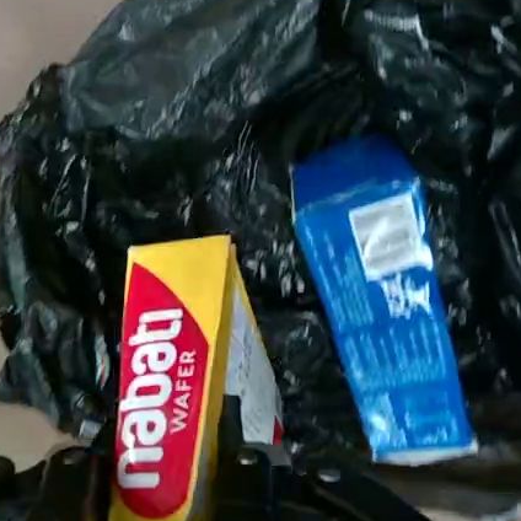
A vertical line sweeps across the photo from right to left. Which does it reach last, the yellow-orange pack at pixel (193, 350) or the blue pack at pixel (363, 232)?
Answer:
The yellow-orange pack
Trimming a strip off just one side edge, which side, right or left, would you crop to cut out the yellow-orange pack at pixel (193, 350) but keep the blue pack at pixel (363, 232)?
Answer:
Left
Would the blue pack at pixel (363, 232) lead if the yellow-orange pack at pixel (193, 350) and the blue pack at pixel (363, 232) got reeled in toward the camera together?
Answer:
No
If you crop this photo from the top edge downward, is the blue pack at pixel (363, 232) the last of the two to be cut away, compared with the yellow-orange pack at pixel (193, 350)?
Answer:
No
